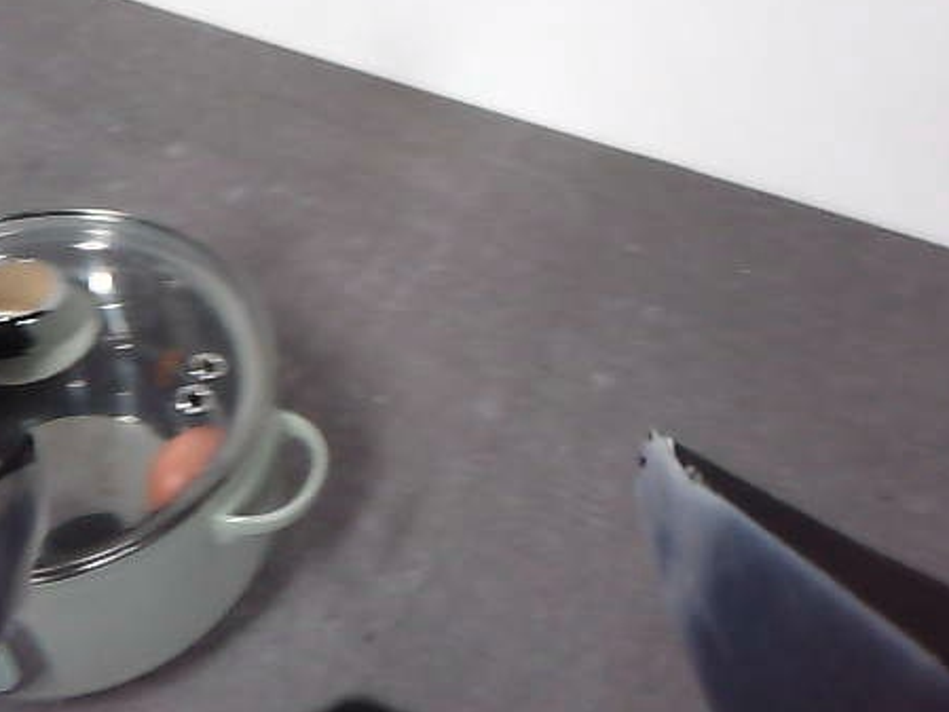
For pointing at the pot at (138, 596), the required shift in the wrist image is down.
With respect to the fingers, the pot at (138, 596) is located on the left.
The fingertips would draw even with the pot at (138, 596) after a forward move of 9 in.
